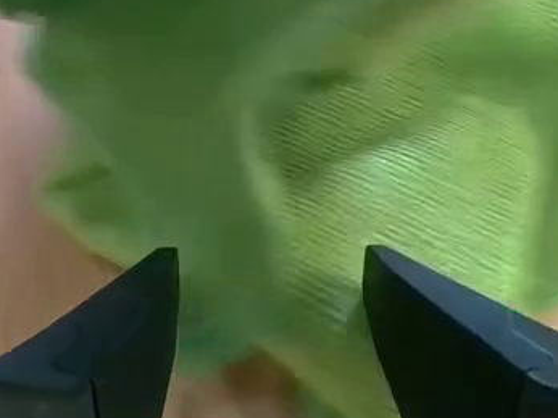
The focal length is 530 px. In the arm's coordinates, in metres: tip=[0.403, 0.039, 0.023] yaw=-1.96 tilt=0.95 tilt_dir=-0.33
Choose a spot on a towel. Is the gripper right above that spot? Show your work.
Towel: at (344, 78)
Going straight down, the gripper lands at: (277, 283)
Gap right in the picture ≈ 0.018 m
Gap up in the picture ≈ 0.045 m
Picture right, in the arm's axes = (cos(yaw), sin(yaw)) = (cos(-1.96), sin(-1.96)) = (-0.379, -0.925)
Picture up, in the arm's axes = (-sin(yaw), cos(yaw)) = (0.925, -0.379)
Move = gap right × picture right + gap up × picture up = 0.018 × (-0.379, -0.925) + 0.045 × (0.925, -0.379) = (0.035, -0.034) m
Target = tip + move = (0.403, 0.039) + (0.035, -0.034) = (0.438, 0.005) m
Length of the move = √(0.035² + (-0.034)²) = 0.049 m
Lined up (within 0.02 m)? 0.049 ≥ 0.02, so no
